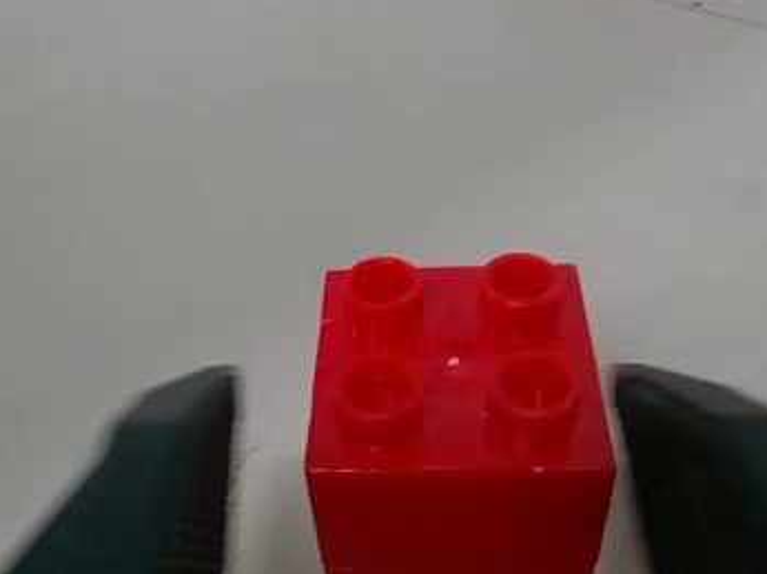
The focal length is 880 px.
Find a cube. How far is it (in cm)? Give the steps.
Position in the image: (457, 444)
Edge pixels: (307, 448), (612, 448)
Size in pixels = 612 - 307 = 305 px
Physical size ≈ 3.1 cm
Distance from the camera = focal length · physical size / size in pixels = 880 · 3.1 / 305 = 8.9 cm
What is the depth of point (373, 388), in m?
0.094
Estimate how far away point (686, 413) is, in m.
0.089
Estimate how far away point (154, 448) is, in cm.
8.4
